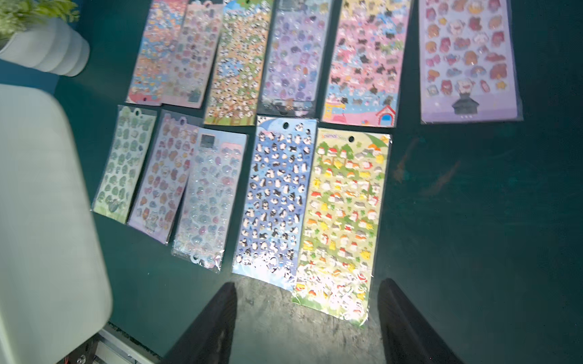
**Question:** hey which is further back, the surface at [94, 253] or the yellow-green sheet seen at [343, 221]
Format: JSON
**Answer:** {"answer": "yellow-green sheet seen at [343, 221]"}

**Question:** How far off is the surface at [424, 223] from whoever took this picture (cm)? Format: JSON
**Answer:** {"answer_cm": 26.7}

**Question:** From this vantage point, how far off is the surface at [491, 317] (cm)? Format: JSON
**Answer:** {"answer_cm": 23.8}

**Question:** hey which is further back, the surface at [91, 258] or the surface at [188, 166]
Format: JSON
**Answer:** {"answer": "surface at [188, 166]"}

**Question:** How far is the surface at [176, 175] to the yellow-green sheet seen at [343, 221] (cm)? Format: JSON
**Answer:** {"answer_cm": 29.3}

